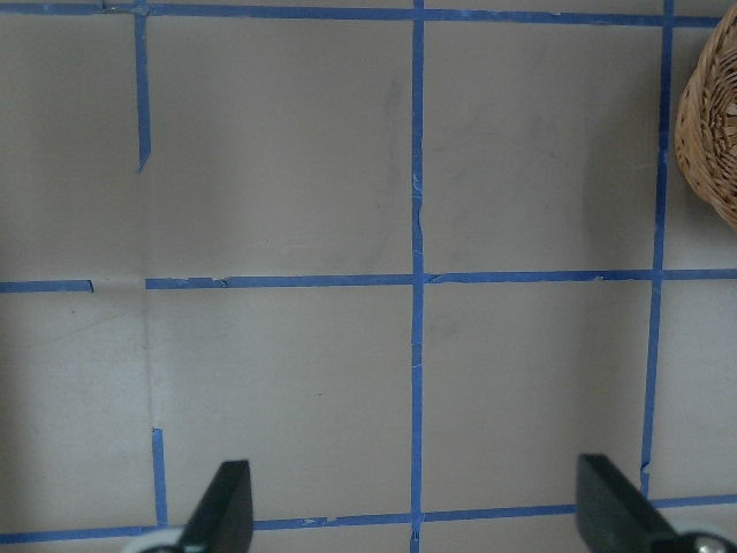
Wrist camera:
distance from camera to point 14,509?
0.499 m

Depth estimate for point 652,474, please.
0.548 m

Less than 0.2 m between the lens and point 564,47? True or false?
false

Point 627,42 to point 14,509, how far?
0.720 m

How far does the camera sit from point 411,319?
0.508 m

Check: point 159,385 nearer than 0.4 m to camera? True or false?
false

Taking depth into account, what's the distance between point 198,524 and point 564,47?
0.506 m

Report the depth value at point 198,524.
0.113 m

